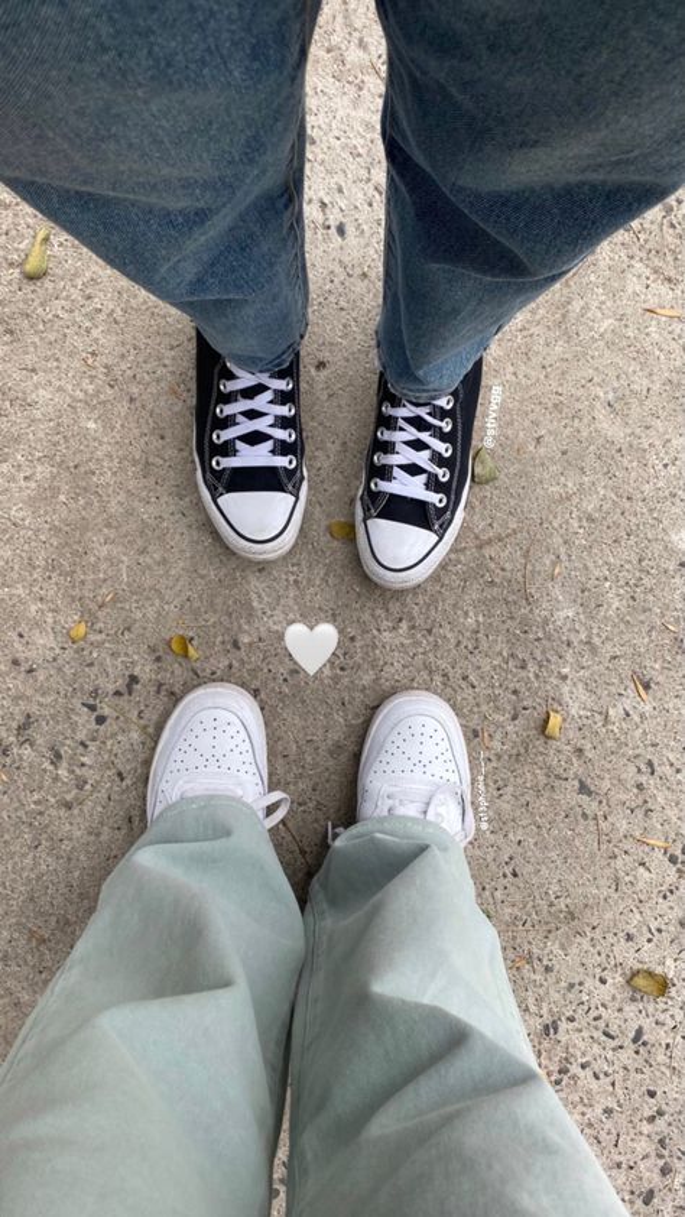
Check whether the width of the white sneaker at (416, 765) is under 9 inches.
Yes
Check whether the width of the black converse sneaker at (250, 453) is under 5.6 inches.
Yes
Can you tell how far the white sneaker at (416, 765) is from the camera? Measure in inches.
Maybe 35.7 inches.
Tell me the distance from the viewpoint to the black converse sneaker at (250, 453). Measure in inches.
35.3 inches from the camera.
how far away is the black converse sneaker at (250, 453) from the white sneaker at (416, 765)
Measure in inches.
12.3 inches
